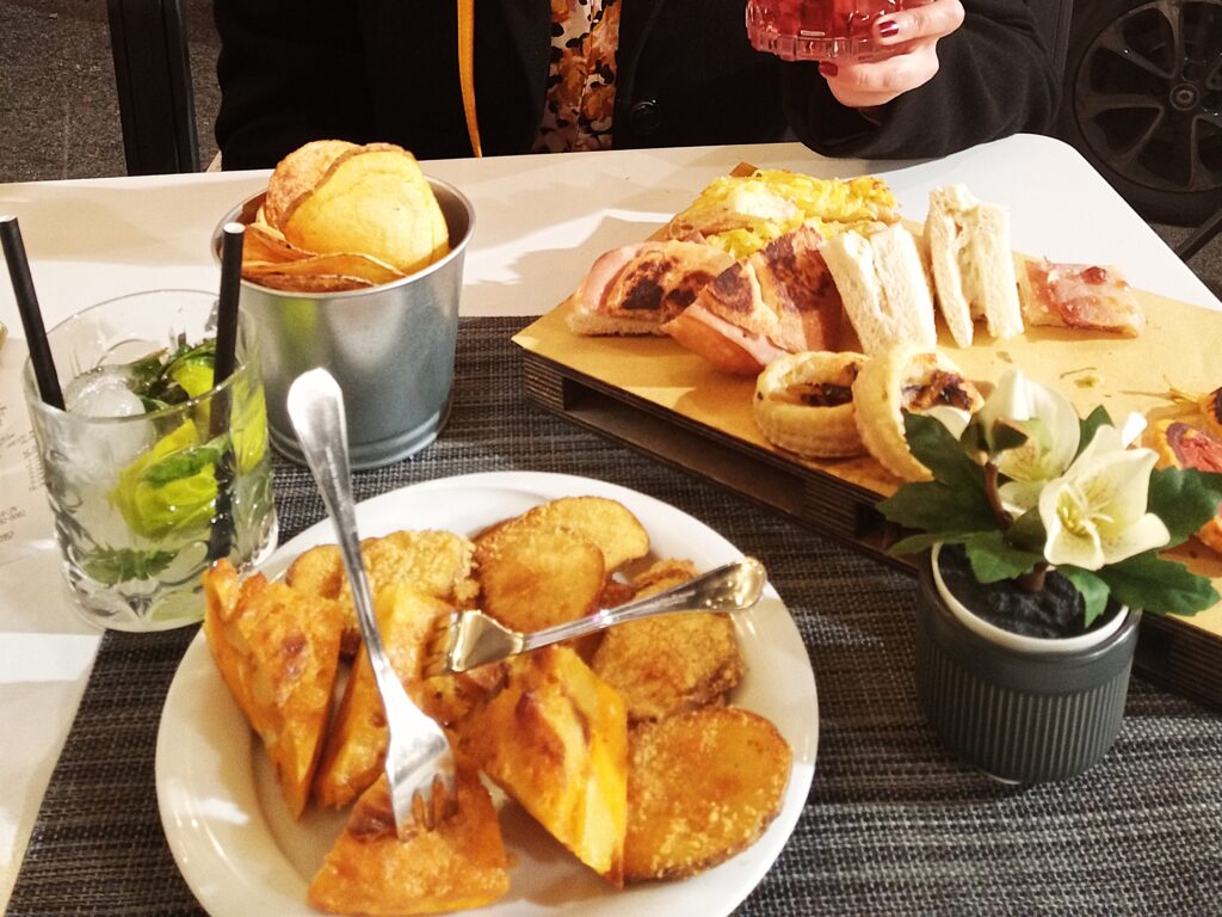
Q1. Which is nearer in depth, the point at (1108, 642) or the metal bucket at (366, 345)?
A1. the point at (1108, 642)

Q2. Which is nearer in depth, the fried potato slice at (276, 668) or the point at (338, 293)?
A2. the fried potato slice at (276, 668)

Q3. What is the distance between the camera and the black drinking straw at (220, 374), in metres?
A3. 0.608 metres from the camera.

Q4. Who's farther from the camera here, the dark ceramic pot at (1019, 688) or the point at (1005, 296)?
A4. Looks like the point at (1005, 296).

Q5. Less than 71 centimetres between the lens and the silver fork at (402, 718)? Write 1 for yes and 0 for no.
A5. 1

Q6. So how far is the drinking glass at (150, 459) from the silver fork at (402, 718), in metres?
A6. Around 0.129 metres.

